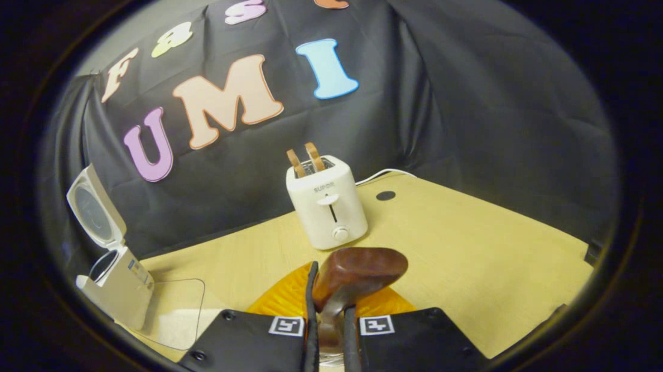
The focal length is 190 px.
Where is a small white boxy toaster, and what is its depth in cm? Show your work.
Location: (318, 177)
Opposite edges: (293, 205), (355, 182)
Span in pixels = √((355 − 293)² + (205 − 182)²) = 66 px
Actual span ≈ 11.3 cm
Distance from the camera = focal length × actual span / span in pixels = 190 × 11.3 / 66 = 32.5 cm
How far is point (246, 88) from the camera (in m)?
0.54
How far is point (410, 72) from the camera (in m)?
0.58
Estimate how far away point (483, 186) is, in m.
0.62
